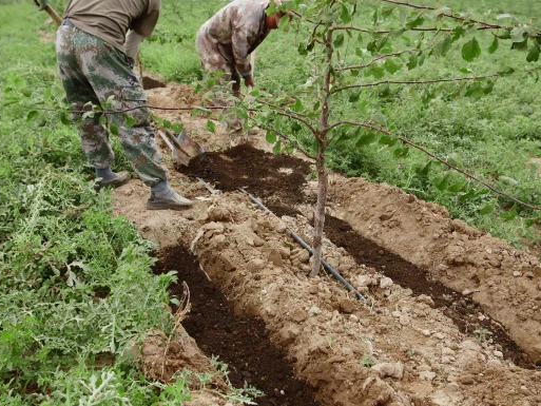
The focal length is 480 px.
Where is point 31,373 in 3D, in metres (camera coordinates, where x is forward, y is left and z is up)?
(2.25, 1.15, -0.82)

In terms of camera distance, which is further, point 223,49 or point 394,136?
point 223,49

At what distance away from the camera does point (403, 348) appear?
2.95m

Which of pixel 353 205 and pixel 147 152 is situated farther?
pixel 353 205

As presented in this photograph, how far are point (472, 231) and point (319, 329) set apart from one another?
1.86m

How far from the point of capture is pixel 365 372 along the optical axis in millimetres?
2584

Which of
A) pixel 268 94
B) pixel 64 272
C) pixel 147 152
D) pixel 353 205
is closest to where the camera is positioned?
pixel 268 94

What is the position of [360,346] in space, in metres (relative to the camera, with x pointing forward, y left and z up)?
(2.84, -0.53, -0.84)

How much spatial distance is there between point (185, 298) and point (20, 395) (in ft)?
4.04

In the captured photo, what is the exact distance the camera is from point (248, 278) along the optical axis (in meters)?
3.25

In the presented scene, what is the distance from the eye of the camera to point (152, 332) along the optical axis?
2.47 meters

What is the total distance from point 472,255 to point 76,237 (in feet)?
9.59

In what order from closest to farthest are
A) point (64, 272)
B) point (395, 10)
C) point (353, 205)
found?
point (395, 10), point (64, 272), point (353, 205)

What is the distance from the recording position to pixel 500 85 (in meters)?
7.83

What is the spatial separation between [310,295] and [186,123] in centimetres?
375

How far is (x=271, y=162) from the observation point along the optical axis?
17.3 ft

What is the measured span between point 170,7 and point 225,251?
13.1 m

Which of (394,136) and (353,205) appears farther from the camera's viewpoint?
(353,205)

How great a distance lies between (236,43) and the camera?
201 inches

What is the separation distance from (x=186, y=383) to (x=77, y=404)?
1.63 feet

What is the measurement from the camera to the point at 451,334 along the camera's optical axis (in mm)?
3160

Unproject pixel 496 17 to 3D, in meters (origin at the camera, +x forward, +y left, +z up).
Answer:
(1.66, -0.77, 0.63)

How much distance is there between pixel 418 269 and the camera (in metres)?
3.85
